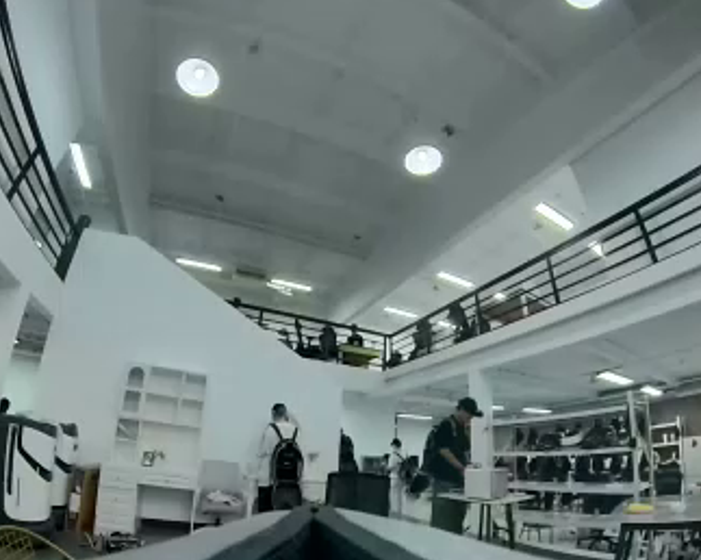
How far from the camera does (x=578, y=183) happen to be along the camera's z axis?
4275 mm

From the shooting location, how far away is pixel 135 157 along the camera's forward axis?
536.7 centimetres

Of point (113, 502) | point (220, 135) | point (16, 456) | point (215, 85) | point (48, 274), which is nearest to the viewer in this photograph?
point (16, 456)

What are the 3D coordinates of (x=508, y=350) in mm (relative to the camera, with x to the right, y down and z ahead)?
(2196, 902, 4245)

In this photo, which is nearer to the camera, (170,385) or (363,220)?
(170,385)

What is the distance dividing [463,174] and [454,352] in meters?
3.265

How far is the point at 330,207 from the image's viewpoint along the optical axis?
24.018ft

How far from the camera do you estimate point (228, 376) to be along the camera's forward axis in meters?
3.847

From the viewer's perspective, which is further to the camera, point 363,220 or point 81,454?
point 363,220

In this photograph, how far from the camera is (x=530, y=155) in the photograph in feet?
15.845

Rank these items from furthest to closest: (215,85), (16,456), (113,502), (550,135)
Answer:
(550,135)
(215,85)
(113,502)
(16,456)

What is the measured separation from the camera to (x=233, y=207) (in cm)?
729.1

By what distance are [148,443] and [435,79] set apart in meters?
6.287

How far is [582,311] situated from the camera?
337.7 centimetres

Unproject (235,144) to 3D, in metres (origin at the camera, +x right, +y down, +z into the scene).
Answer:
(-2.086, -2.611, 5.849)

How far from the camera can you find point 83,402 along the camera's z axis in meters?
2.838

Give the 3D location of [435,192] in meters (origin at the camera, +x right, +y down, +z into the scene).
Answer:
(1.699, -1.783, 6.609)

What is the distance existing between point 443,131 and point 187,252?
7145 mm

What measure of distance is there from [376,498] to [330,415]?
239.3 cm

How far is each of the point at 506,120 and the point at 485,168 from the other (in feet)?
2.856

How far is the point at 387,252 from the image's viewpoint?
7.944 metres

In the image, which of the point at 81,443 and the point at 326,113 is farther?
the point at 326,113

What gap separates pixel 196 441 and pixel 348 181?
17.886 ft
